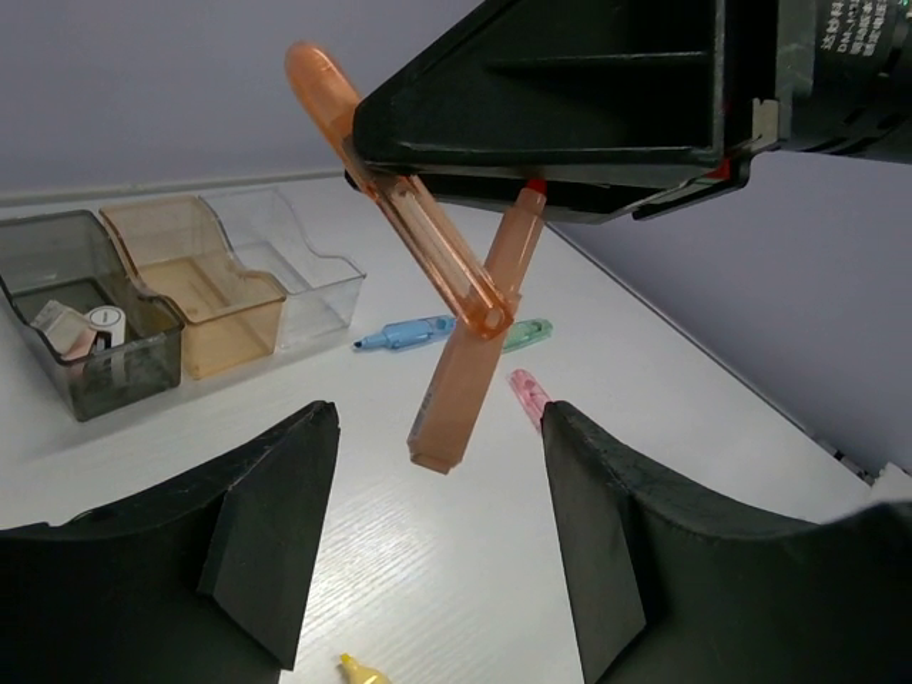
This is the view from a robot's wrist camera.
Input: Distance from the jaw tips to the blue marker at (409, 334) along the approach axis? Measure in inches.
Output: 10.5 inches forward.
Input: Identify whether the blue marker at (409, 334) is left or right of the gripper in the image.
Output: Pretty sure it's left.
